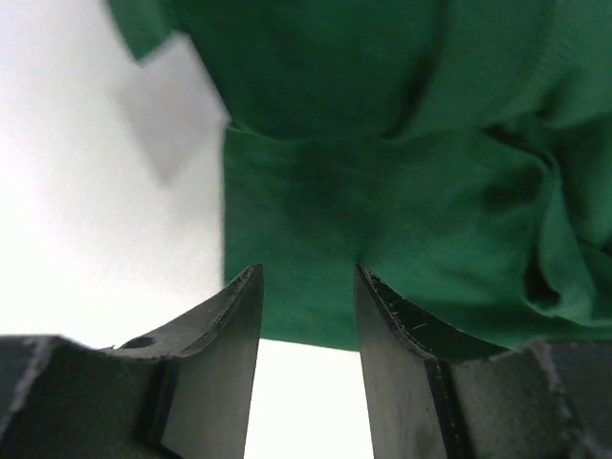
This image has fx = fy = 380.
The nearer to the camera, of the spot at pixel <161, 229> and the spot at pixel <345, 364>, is the spot at pixel <161, 229>.
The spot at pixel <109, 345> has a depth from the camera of 7.7 in.
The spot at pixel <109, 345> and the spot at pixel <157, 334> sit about 5.5 in from each other.
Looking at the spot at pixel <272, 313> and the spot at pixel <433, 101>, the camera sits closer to the spot at pixel <433, 101>.
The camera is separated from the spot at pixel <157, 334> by 3.2 in.
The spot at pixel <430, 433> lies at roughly 2.4 in from the camera.
